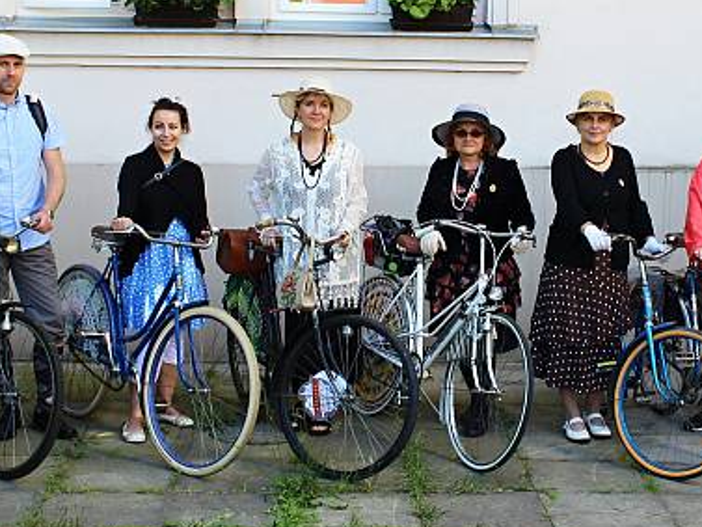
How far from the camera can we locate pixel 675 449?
6.75 meters

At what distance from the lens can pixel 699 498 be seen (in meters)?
6.41

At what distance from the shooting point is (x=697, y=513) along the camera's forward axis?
6.21 meters

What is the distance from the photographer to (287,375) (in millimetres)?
6685

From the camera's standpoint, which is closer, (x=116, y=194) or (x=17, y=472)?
(x=17, y=472)

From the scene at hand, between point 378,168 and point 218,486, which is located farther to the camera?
point 378,168

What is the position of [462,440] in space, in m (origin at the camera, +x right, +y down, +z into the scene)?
(0.52, 0.82, 7.06)

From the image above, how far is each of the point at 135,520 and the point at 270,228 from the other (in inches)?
60.3

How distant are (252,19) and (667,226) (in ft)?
8.83

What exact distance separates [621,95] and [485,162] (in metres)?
1.86

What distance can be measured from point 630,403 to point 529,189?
7.32 feet

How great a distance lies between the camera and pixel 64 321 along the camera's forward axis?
7.43m

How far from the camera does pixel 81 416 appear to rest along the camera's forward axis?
7797 millimetres

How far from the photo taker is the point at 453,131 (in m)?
7.17

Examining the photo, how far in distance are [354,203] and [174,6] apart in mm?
2071

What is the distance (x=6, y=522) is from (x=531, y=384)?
7.37 ft

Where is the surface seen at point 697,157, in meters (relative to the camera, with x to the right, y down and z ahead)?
(2.04, -0.63, 8.86)

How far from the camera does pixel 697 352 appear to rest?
6.62 m

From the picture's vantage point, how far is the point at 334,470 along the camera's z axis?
6593mm

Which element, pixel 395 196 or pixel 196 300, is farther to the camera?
pixel 395 196

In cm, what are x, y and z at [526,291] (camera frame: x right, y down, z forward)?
(103, 17, 897)
